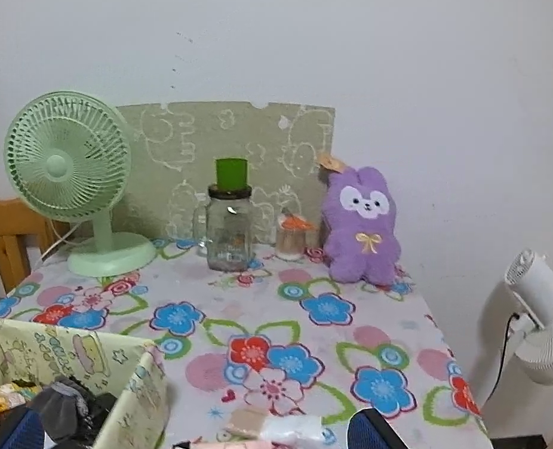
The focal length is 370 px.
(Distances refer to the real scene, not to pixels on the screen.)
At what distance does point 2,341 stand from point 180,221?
0.487m

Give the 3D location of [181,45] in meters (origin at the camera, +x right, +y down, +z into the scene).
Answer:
(-0.158, -0.352, 0.635)

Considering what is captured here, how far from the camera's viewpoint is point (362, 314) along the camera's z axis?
52.8 centimetres

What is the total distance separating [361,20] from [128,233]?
0.639 m

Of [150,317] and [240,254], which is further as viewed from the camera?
[240,254]

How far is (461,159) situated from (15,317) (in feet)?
2.862

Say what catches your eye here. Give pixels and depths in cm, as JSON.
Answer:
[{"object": "purple plush rabbit", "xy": [362, 226], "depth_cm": 61.9}, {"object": "grey sock", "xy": [63, 402], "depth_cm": 24.9}, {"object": "cream cartoon-print fabric box", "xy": [132, 405], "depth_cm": 21.8}]

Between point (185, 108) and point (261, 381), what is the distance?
522 mm

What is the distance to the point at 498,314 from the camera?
812 mm

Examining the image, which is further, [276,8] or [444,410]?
[276,8]

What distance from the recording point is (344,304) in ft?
1.798

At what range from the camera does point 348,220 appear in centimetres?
62.8

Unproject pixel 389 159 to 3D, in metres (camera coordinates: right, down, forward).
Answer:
(0.227, -0.136, 0.708)

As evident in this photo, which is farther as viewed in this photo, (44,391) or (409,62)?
(409,62)

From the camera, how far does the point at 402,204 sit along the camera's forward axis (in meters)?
0.735

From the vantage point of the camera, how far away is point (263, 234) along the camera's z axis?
2.492 feet

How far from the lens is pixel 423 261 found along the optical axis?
77.2 cm

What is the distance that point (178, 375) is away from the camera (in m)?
0.372
